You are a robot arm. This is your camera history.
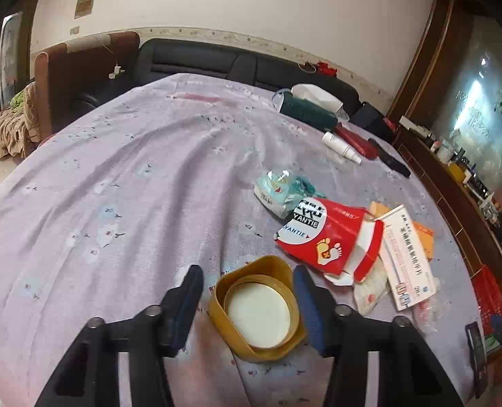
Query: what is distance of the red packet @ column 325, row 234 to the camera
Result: Around 0.173 m
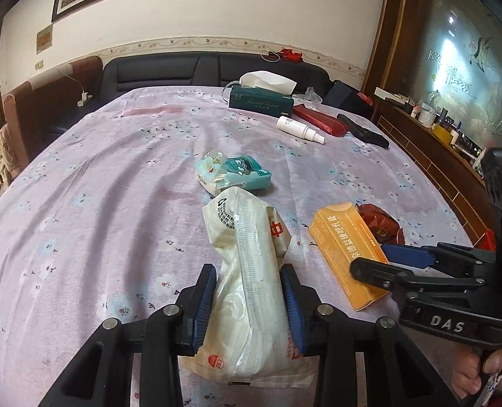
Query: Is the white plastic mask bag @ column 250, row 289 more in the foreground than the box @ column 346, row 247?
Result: Yes
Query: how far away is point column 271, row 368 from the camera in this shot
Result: Around 0.074 m
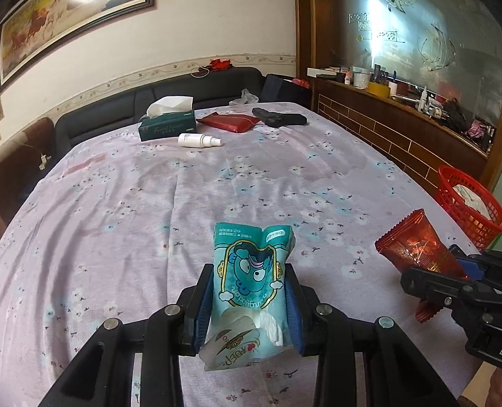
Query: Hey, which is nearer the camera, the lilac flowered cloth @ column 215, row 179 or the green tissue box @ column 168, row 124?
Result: The lilac flowered cloth
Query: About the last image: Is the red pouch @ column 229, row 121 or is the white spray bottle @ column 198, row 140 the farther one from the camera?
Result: The red pouch
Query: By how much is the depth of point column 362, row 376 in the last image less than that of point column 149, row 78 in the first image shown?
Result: 1.168 m
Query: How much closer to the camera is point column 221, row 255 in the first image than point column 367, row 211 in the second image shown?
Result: 0.040 m
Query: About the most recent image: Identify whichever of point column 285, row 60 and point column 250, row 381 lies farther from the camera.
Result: Point column 285, row 60
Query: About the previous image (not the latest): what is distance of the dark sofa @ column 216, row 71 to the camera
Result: Around 1.243 m
